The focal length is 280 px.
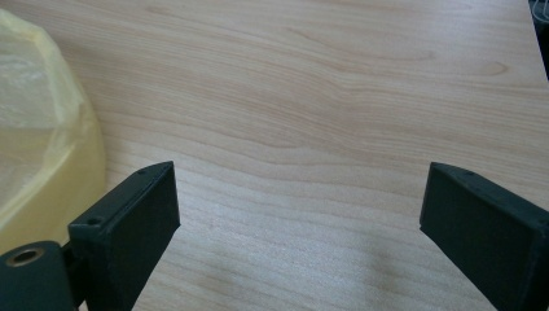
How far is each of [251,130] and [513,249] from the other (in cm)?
11.8

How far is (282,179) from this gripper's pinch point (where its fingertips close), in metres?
0.027

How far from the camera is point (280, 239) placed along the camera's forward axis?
4.86 inches

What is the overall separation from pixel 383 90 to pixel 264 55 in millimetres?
79

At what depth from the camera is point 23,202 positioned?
111 mm

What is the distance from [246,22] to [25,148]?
157 mm

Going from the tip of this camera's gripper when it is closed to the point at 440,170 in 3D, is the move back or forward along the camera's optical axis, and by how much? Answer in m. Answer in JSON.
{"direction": "back", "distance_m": 0.028}

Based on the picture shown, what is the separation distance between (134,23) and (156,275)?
186 millimetres

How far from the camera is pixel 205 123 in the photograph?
6.23 inches

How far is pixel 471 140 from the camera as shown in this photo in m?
0.146

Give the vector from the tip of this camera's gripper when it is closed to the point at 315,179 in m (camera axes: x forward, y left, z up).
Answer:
(0.025, -0.012, -0.003)

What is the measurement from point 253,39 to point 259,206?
12.3 cm

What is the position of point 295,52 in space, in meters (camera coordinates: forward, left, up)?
(0.186, -0.015, 0.069)

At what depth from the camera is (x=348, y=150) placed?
14.5 centimetres

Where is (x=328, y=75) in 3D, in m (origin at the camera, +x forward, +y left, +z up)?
(0.174, -0.034, 0.050)

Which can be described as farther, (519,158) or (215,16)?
(215,16)

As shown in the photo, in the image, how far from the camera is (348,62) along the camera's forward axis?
17.9 centimetres

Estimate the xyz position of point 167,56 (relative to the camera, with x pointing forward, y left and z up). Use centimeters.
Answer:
(19.0, 7.2, 6.8)

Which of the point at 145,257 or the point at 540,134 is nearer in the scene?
the point at 145,257

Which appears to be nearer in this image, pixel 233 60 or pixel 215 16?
pixel 233 60

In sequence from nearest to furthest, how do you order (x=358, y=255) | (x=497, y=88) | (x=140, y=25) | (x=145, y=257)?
(x=145, y=257)
(x=358, y=255)
(x=497, y=88)
(x=140, y=25)

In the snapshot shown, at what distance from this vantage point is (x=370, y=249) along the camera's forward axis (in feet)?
0.392

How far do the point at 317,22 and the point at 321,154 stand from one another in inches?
4.40

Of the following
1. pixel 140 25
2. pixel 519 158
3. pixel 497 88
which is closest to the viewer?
pixel 519 158

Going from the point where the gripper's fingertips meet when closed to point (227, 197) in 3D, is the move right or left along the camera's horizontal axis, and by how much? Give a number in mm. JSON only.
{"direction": "left", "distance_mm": 31}

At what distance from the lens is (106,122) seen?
162 mm

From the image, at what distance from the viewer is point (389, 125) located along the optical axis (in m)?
0.153
